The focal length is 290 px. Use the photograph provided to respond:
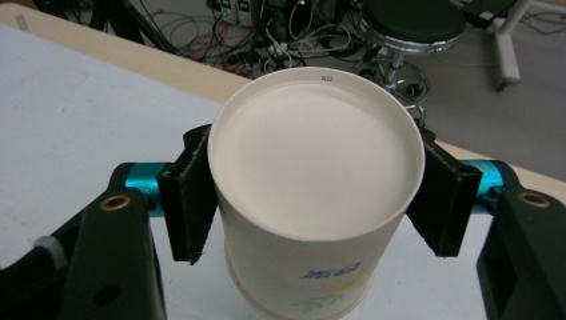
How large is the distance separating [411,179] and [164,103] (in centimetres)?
33.4

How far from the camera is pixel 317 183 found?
85mm

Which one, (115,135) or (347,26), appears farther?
(347,26)

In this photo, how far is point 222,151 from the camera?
0.296 feet

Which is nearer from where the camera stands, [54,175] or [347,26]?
[54,175]

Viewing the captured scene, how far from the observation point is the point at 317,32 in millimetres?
1558

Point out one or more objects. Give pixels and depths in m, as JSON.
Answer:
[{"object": "top cup", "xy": [313, 194], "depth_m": 0.083}]

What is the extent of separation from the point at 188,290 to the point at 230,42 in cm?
153.0

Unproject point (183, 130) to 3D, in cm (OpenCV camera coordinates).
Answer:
(-11.2, -3.3, 32.9)

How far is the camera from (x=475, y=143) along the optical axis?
114.2 cm

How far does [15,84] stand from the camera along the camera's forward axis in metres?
0.377

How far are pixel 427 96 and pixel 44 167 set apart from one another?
4.462 ft

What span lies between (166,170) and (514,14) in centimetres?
181.5

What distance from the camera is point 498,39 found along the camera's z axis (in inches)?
56.24

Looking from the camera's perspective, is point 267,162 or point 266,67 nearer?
point 267,162

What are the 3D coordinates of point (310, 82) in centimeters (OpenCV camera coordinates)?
(1.0, -2.9, 10.7)

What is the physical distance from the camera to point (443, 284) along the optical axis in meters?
0.231

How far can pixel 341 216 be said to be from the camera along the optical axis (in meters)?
0.080
